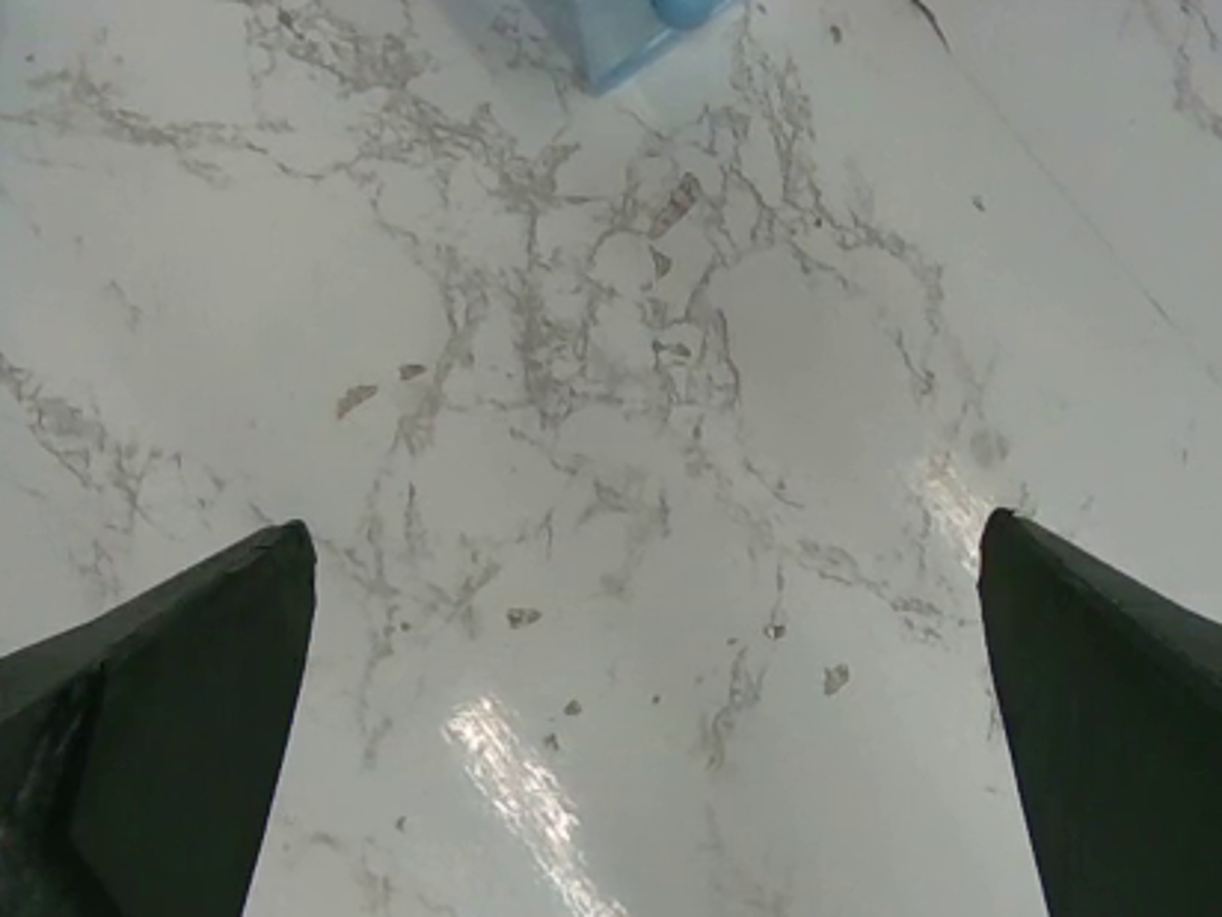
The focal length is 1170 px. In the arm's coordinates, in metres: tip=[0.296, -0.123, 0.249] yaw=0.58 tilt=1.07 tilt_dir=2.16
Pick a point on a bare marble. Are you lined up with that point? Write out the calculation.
Bare marble: pixel (1122, 191)
Where the gripper would land if lowered straight down: (654, 594)
Error right in the image ≈ 0.164 m
Error up in the image ≈ 0.140 m
Image right, in the arm's axes = (cos(yaw), sin(yaw)) = (cos(0.58), sin(0.58)) = (0.836, 0.548)
Image up, in the arm's axes = (-sin(yaw), cos(yaw)) = (-0.548, 0.836)
Move = error right · image right + error up · image up = 0.164 · (0.836, 0.548) + 0.140 · (-0.548, 0.836) = (0.060, 0.207) m
Target = tip + move = (0.296, -0.123) + (0.060, 0.207) = (0.356, 0.084) m
Distance to move = √(0.060² + 0.207²) = 0.216 m
Lined up (within 0.02 m)? 0.216 ≥ 0.02, so no
